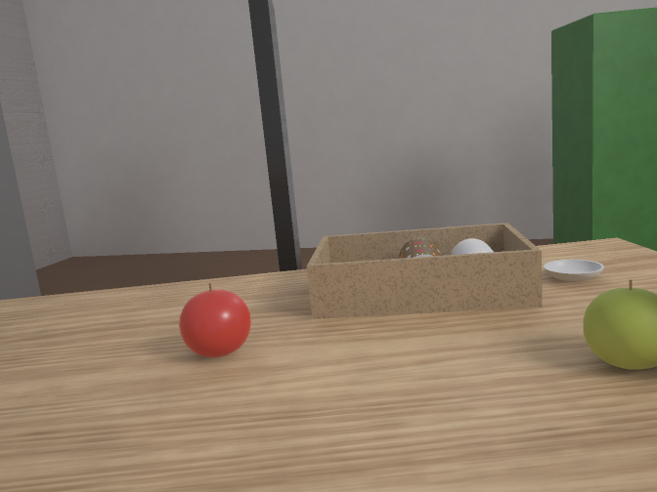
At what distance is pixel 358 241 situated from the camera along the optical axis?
920mm

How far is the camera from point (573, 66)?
2.002m

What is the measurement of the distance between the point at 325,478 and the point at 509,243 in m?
0.549

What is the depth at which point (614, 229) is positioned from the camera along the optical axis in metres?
1.988

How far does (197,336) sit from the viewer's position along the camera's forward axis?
2.033ft

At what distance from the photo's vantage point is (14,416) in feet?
1.813

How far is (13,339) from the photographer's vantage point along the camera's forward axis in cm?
78.9

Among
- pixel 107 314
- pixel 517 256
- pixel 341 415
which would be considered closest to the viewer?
pixel 341 415

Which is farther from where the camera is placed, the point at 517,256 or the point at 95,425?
the point at 517,256

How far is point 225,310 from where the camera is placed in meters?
0.625

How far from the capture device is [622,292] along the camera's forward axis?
0.526 metres

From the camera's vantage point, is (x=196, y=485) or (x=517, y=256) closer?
(x=196, y=485)

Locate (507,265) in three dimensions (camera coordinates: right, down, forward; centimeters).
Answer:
(22.9, 2.4, 71.2)

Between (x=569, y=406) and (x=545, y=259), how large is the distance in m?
0.507

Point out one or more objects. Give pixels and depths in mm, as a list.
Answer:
- bowl [573, 268]: 850 mm

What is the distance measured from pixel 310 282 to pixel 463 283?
0.659ft

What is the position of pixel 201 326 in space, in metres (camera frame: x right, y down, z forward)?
(-0.141, 0.090, 0.617)

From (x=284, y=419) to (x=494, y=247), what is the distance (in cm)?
52.7
